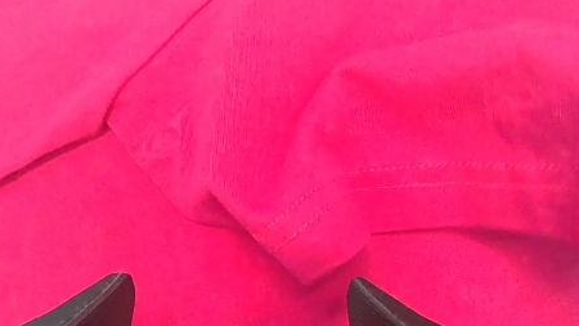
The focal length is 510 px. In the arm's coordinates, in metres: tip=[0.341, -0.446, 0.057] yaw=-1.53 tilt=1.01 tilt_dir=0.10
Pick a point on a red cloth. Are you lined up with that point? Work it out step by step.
Red cloth: pixel (246, 112)
Spot straight below the gripper: (247, 289)
Offset right in the picture ~ 0.001 m
Offset up in the picture ~ 0.060 m
Picture right, in the arm's axes = (cos(yaw), sin(yaw)) = (cos(-1.53), sin(-1.53)) = (0.041, -0.999)
Picture up, in the arm's axes = (-sin(yaw), cos(yaw)) = (0.999, 0.041)
Move = offset right * picture right + offset up * picture up = 0.001 * (0.041, -0.999) + 0.060 * (0.999, 0.041) = (0.060, 0.001) m
Target = tip + move = (0.341, -0.446) + (0.060, 0.001) = (0.401, -0.445) m
Distance to move = sqrt(0.060**2 + 0.001**2) = 0.060 m
Lined up (within 0.02 m)? 0.060 >= 0.02, so no
